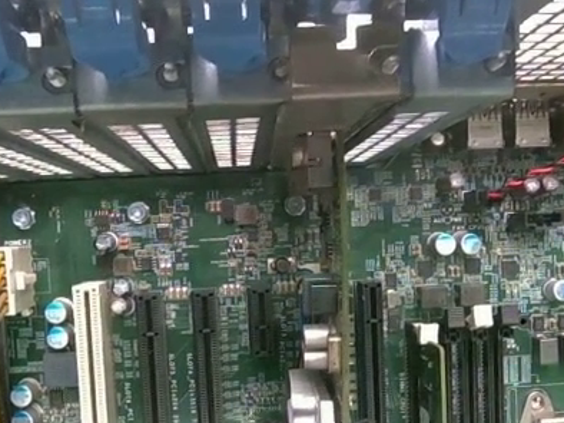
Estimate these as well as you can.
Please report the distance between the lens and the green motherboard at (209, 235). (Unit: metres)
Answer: 0.212
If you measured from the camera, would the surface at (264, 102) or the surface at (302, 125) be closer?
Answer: surface at (264, 102)
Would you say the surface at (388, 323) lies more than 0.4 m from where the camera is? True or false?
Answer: False.
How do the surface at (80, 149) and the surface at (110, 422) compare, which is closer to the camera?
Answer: surface at (80, 149)
